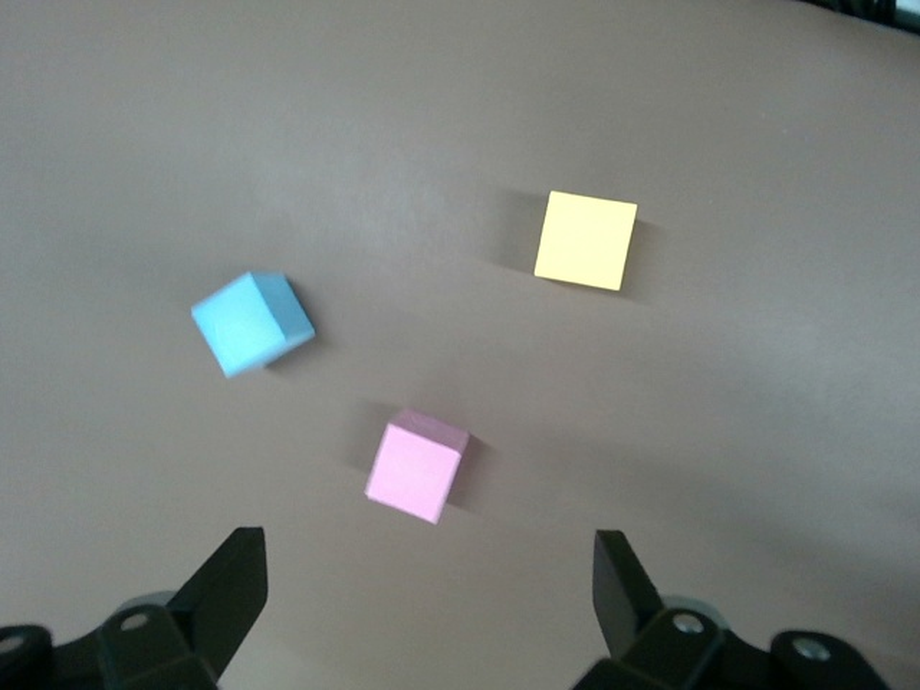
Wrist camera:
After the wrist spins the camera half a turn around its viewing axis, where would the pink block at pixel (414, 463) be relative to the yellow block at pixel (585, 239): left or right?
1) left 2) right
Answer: 2
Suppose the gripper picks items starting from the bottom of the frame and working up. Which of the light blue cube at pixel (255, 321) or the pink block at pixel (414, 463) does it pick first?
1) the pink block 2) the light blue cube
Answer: 1
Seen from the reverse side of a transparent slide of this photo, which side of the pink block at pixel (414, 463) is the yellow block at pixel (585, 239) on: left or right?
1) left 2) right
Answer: 1
